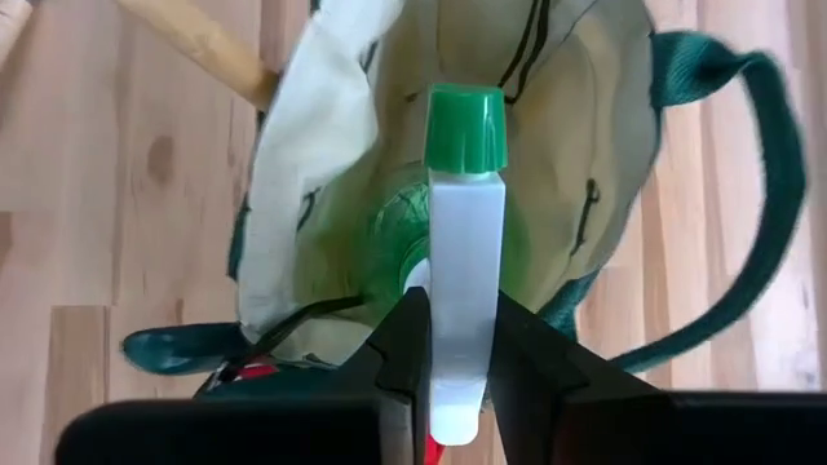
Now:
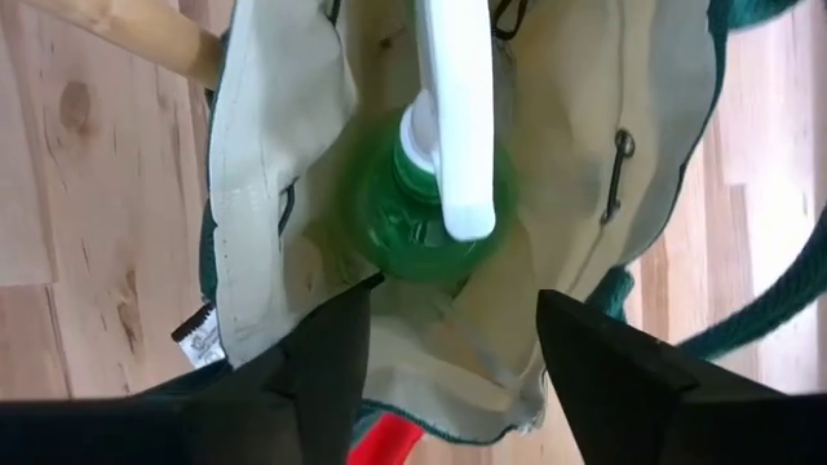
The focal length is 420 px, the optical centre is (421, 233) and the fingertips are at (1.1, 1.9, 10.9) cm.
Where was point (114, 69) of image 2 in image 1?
[198, 125]
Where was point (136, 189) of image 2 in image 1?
[196, 231]
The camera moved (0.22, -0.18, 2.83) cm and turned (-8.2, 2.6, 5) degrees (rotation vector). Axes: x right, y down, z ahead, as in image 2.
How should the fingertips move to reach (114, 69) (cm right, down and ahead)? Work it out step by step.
Same point in image 1: (198, 125)
Lens distortion: small
With the camera's turn undone = (198, 125) rotated by (8.2, -2.6, -5) degrees = (150, 77)
Parallax in x = 150 - 114 = 36 px
Pixels from centre = 150 - 421 = -271 px
Depth = (focal length × move right - pixels from centre × move ahead) / parallax = (420 × 0.22 - (-271) × 2.83) / 36 = (92.4 - (-766.93)) / 36 = 859.33 / 36 = 23.9 cm
Right of the camera ≈ -17.8 cm
Down from the camera ≈ -9.5 cm
Offset = (right, down, depth) - fingertips = (-17.8, -9.5, 23.9) - (1.1, 1.9, 10.9) = (-18.9, -11.4, 13.0) cm
Between the fingers? no
